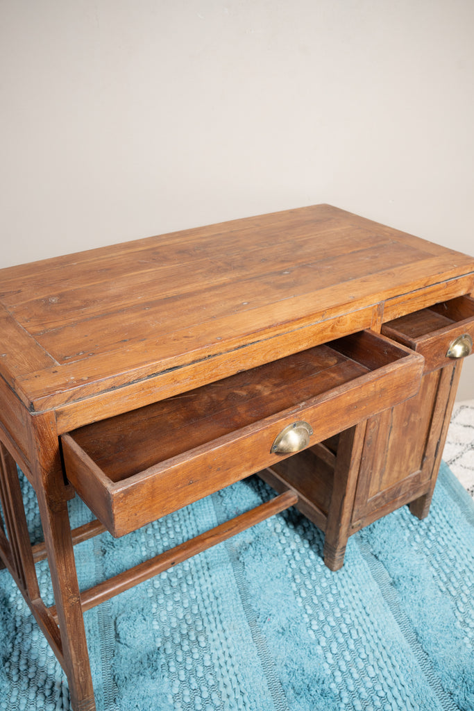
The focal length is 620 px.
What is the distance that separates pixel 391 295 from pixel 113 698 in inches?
39.5

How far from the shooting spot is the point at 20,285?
125 centimetres

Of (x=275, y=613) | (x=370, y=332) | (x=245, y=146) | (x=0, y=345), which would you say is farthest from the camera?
(x=245, y=146)

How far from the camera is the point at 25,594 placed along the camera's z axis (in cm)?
138

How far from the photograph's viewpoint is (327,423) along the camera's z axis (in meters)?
1.07

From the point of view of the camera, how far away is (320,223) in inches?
63.4

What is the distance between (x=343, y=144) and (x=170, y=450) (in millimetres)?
1247

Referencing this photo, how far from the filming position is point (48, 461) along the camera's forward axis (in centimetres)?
96

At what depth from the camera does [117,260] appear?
137 centimetres

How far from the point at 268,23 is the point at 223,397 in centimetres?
107

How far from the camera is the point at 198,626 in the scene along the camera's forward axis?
144 centimetres

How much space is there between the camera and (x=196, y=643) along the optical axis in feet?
4.58

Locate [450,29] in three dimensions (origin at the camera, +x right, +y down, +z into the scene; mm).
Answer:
(623, -949, 1810)

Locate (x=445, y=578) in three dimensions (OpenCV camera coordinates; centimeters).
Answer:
(53, 57, 159)

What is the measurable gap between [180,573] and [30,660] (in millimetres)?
398

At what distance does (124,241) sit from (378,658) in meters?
1.24

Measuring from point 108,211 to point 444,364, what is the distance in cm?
96

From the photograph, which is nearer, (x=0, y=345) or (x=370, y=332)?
(x=0, y=345)

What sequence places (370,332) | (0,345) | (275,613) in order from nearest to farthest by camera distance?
1. (0,345)
2. (370,332)
3. (275,613)

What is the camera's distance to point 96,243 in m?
1.72

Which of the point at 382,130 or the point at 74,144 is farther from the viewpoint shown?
the point at 382,130

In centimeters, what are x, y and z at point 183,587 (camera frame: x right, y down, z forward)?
(-13, 57, 154)

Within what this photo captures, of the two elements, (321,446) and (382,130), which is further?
(382,130)
